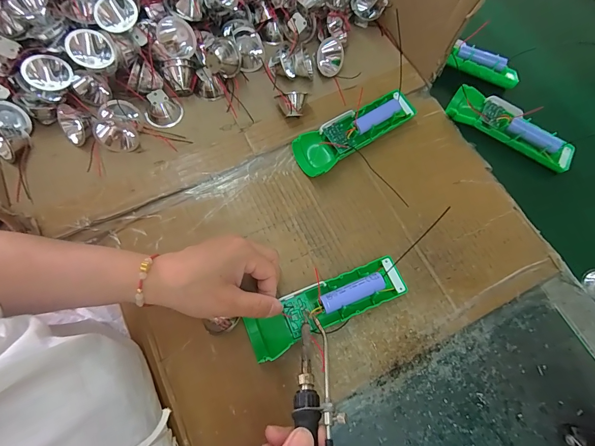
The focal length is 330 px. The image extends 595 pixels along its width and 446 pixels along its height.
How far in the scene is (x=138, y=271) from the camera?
252mm

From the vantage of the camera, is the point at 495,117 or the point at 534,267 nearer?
the point at 534,267

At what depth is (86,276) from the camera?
0.250 metres

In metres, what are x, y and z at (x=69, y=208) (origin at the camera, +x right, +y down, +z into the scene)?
(-0.231, -0.015, 0.337)

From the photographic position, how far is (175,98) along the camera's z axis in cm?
40.2

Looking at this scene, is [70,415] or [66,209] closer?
[70,415]

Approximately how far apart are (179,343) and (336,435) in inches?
6.73

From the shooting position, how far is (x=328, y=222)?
1.218 ft

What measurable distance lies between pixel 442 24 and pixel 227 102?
260 millimetres

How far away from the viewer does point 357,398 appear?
1.029ft

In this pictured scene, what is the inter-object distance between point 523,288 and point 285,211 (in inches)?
10.22

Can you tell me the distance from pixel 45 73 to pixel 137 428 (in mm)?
350

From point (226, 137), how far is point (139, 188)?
0.113m

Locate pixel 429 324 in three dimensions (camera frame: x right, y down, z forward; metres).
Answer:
(0.132, 0.101, 0.332)

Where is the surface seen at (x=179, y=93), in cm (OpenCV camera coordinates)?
(-14.1, -15.5, 39.7)

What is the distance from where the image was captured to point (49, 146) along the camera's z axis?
358mm

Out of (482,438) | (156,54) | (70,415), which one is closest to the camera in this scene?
(70,415)

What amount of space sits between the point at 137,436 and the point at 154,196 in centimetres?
22.1

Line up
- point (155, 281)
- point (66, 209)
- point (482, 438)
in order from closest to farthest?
1. point (155, 281)
2. point (482, 438)
3. point (66, 209)

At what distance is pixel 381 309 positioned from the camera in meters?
0.339

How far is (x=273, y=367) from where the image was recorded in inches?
12.58

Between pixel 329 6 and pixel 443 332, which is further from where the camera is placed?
pixel 329 6

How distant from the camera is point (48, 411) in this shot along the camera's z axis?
0.624 feet
